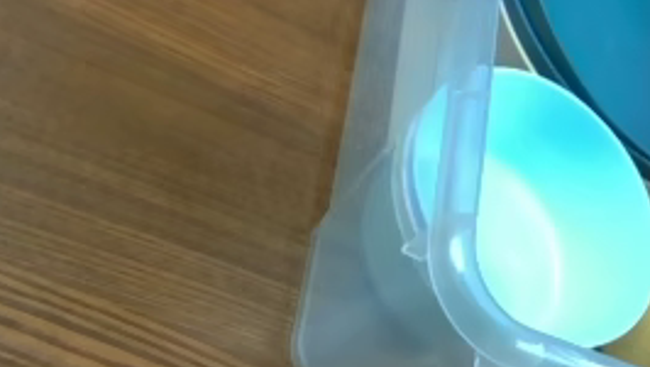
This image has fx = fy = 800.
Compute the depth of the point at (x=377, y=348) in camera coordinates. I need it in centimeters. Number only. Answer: 26
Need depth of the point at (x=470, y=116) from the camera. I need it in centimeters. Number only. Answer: 23
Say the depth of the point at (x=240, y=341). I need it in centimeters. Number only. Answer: 31
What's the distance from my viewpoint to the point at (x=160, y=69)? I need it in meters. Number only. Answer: 0.35
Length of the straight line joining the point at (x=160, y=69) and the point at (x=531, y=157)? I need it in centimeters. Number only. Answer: 17
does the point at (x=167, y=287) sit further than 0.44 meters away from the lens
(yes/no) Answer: No.
